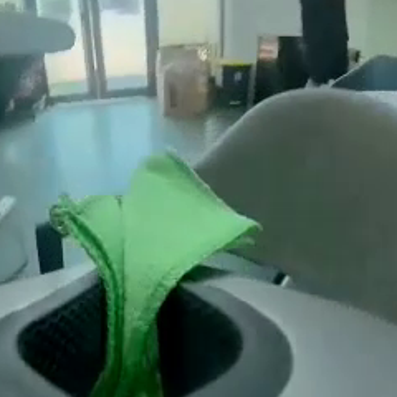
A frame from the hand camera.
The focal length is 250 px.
Question: I need to know: is point (166, 32) nearer the camera than point (232, 156) is? True or false?
Answer: False.

Question: Please tell me the depth of point (195, 128) as seen from the camera. Round it.
Answer: 2.3 m.

Question: Say the depth of point (233, 149). Round it.
Answer: 0.4 m.

Question: What's the depth of point (206, 15) in this frame? Round it.
Answer: 2.7 m.

Question: Find the distance between point (280, 4) and the camera. Round it.
Answer: 2.6 m.

Question: Distance between point (195, 128) and point (233, 149) please
Round it.
Answer: 2.0 m.

